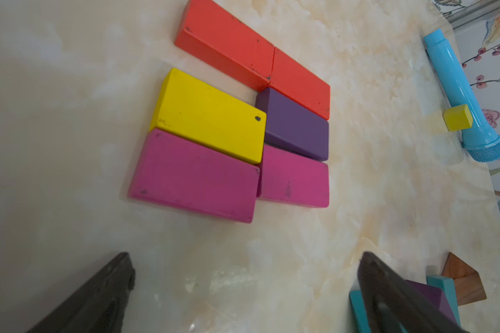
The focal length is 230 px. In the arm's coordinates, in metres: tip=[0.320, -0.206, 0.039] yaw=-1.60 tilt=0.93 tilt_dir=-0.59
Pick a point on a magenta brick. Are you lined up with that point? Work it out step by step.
Magenta brick: pixel (186, 177)
Where the gripper would land if lowered vertically: (212, 254)
Offset right in the image ≈ -0.022 m
Offset up in the image ≈ 0.034 m
Image right, in the arm's axes = (cos(yaw), sin(yaw)) = (cos(-1.60), sin(-1.60)) = (-0.029, -1.000)
Image up, in the arm's axes = (-sin(yaw), cos(yaw)) = (1.000, -0.029)
Move = offset right * image right + offset up * image up = -0.022 * (-0.029, -1.000) + 0.034 * (1.000, -0.029) = (0.035, 0.021) m
Target = tip + move = (0.320, -0.206) + (0.035, 0.021) = (0.355, -0.185) m
Distance to move = sqrt(0.035^2 + 0.021^2) = 0.041 m
Lined up (within 0.02 m)? 0.041 >= 0.02, so no
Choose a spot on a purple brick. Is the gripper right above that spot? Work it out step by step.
Purple brick: pixel (297, 130)
Where the gripper would land if lowered vertically: (212, 254)
Offset right in the image ≈ 0.052 m
Offset up in the image ≈ 0.068 m
Image right, in the arm's axes = (cos(yaw), sin(yaw)) = (cos(-1.60), sin(-1.60)) = (-0.029, -1.000)
Image up, in the arm's axes = (-sin(yaw), cos(yaw)) = (1.000, -0.029)
Move = offset right * image right + offset up * image up = 0.052 * (-0.029, -1.000) + 0.068 * (1.000, -0.029) = (0.066, -0.054) m
Target = tip + move = (0.320, -0.206) + (0.066, -0.054) = (0.386, -0.260) m
Distance to move = sqrt(0.066^2 + (-0.054)^2) = 0.085 m
Lined up (within 0.02 m)? 0.085 >= 0.02, so no
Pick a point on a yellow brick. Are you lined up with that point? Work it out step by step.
Yellow brick: pixel (198, 112)
Where the gripper would land if lowered vertically: (212, 254)
Offset right in the image ≈ -0.018 m
Offset up in the image ≈ 0.065 m
Image right, in the arm's axes = (cos(yaw), sin(yaw)) = (cos(-1.60), sin(-1.60)) = (-0.029, -1.000)
Image up, in the arm's axes = (-sin(yaw), cos(yaw)) = (1.000, -0.029)
Move = offset right * image right + offset up * image up = -0.018 * (-0.029, -1.000) + 0.065 * (1.000, -0.029) = (0.066, 0.016) m
Target = tip + move = (0.320, -0.206) + (0.066, 0.016) = (0.386, -0.190) m
Distance to move = sqrt(0.066^2 + 0.016^2) = 0.068 m
Lined up (within 0.02 m)? 0.068 >= 0.02, so no
